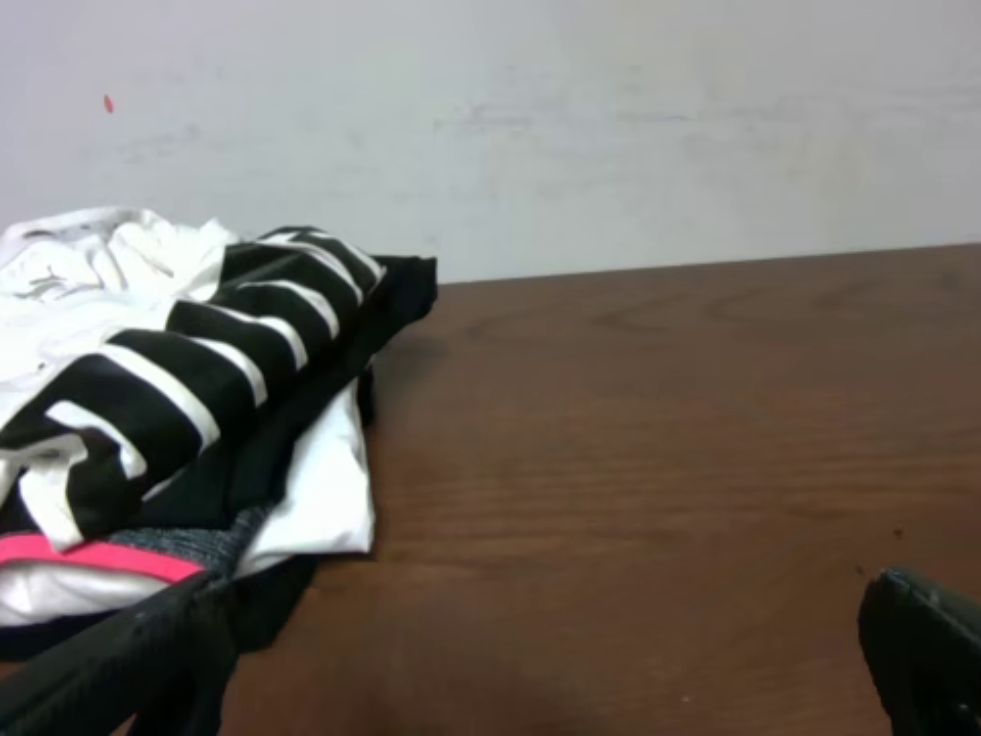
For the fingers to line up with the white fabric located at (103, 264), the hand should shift 22 cm to the left.
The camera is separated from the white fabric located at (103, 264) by 33 cm.
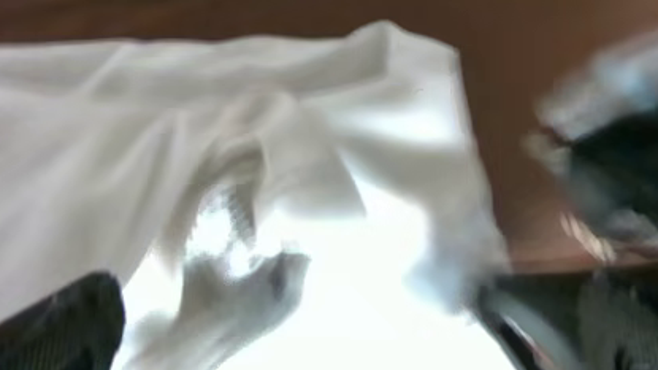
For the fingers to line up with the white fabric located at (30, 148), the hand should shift 11 cm to the left.
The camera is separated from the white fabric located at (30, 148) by 18 cm.
